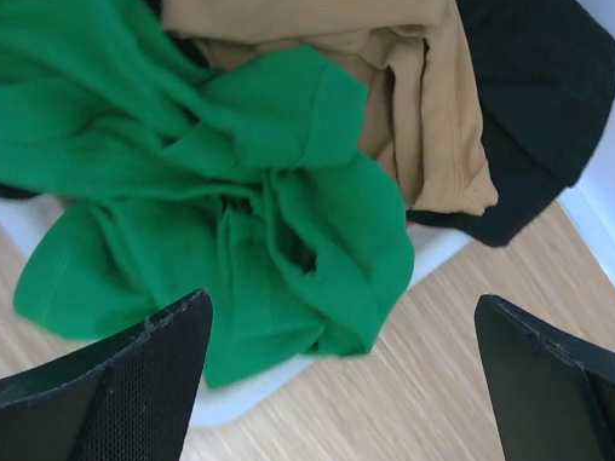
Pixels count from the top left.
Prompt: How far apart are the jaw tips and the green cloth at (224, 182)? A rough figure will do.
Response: approx. 120 millimetres

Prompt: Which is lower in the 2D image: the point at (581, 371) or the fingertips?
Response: the point at (581, 371)

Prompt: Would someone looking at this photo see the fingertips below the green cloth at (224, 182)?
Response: yes

